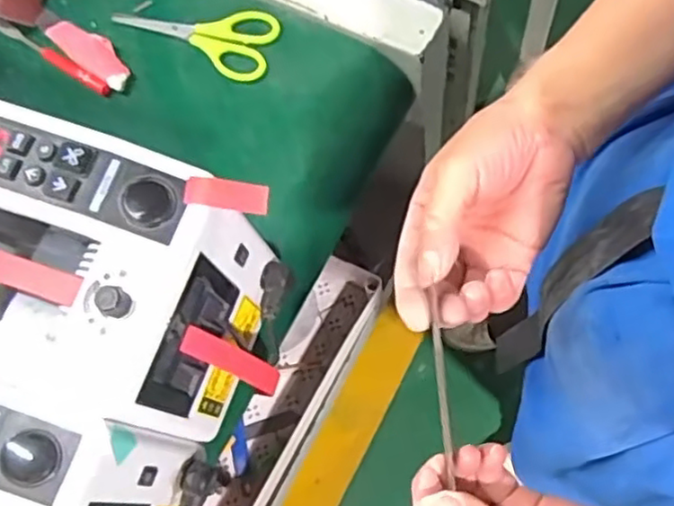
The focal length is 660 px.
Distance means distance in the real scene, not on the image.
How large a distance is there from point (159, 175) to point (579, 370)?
0.25m

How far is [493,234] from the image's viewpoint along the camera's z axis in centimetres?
33.1

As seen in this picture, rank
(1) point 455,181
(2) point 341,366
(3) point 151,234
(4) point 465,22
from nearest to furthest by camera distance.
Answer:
(1) point 455,181
(3) point 151,234
(4) point 465,22
(2) point 341,366

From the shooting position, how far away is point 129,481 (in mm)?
347

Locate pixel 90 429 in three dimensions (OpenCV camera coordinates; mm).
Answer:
(-115, 84, 317)

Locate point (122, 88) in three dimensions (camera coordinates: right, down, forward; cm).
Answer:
(-15.8, -11.9, 54.7)

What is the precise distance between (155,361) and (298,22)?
0.32 m

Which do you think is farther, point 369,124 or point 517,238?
point 369,124

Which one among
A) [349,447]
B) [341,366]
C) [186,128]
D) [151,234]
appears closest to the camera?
[151,234]

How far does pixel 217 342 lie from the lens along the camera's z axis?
1.265ft

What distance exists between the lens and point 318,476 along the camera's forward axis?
44.94 inches

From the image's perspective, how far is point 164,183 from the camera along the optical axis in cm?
35.4

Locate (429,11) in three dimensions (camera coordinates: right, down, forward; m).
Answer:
(0.074, -0.182, 0.537)

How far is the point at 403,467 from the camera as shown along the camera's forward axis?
45.77 inches

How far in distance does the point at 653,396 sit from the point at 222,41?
0.41 metres

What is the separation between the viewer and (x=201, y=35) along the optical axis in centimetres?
55.7

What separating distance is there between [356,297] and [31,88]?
1.331 ft

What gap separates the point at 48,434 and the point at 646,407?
0.965 ft

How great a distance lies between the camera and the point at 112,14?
1.900 ft

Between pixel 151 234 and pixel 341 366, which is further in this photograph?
pixel 341 366

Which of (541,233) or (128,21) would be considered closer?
(541,233)

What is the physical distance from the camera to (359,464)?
1154 mm

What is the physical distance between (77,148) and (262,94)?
20.1 centimetres
